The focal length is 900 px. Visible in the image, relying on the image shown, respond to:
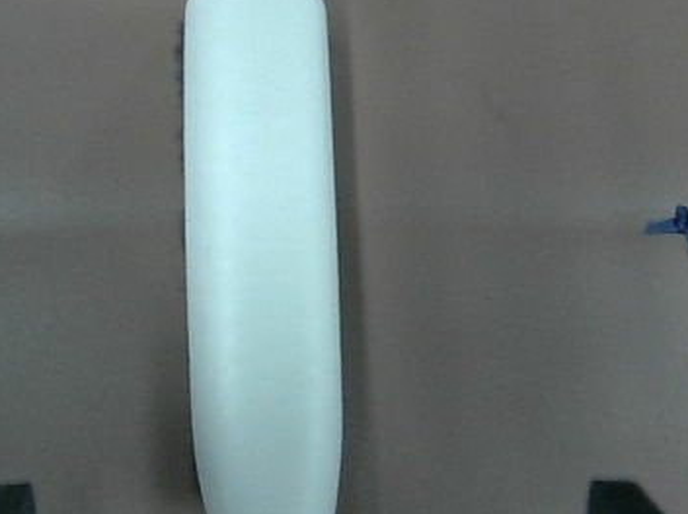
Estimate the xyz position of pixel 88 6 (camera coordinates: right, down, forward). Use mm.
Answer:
(-81, -80, 276)

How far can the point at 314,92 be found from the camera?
9.15 inches

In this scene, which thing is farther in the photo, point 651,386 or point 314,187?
point 651,386

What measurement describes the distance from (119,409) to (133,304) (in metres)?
0.031

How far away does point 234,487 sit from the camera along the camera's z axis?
218 mm

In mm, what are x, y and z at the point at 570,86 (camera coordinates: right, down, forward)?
(77, -59, 317)

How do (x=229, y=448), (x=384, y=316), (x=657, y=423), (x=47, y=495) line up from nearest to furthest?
(x=229, y=448)
(x=47, y=495)
(x=384, y=316)
(x=657, y=423)

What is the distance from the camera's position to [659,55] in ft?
1.072

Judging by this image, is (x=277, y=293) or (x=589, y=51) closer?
(x=277, y=293)

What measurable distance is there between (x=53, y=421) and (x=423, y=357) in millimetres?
116

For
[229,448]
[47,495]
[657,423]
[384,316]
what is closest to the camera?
[229,448]

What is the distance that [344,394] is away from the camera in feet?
0.945

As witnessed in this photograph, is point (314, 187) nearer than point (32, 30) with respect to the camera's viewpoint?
Yes

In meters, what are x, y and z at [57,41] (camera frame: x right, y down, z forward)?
(-0.090, -0.068, 0.273)

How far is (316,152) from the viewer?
23.2 cm

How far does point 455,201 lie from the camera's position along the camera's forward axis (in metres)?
0.303

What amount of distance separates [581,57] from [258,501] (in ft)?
0.630

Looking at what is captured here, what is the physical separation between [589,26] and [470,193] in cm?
7.6

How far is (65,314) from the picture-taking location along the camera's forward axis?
0.268 meters

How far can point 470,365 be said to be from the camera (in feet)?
0.982

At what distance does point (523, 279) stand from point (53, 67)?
16.7 cm

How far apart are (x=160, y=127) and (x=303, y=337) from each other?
94mm

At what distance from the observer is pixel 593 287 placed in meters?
0.313
